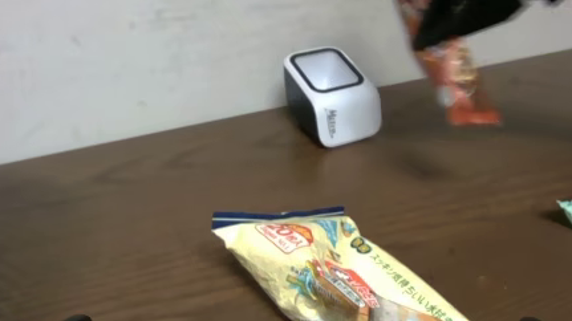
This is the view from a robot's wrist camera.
Camera distance of the spot at <473, 173>? (in m) Roughly is fine.
Answer:
0.45
distance from the spot at <117, 246> to the spot at <92, 194>? (in m) Roughly is fine.
Answer:
0.11
what is distance of the spot at <309, 236> to the camera
(in m) Roughly is fine.
Answer:
0.29
How far from the camera would you say the spot at <43, 281> is? (in m) Roughly is fine.
Answer:
0.36
